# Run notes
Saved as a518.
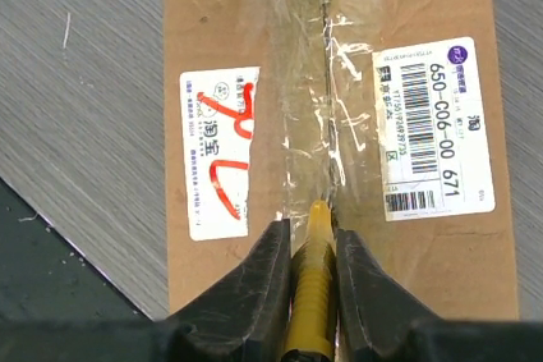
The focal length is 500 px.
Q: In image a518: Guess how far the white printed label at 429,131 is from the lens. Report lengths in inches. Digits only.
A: 8.3
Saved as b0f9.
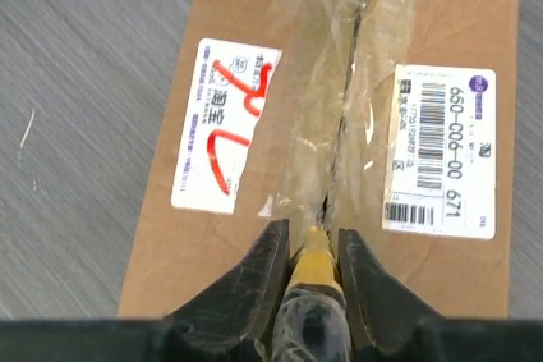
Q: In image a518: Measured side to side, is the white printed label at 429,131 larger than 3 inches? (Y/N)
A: N
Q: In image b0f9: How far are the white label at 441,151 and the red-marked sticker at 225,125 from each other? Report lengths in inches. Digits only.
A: 3.5
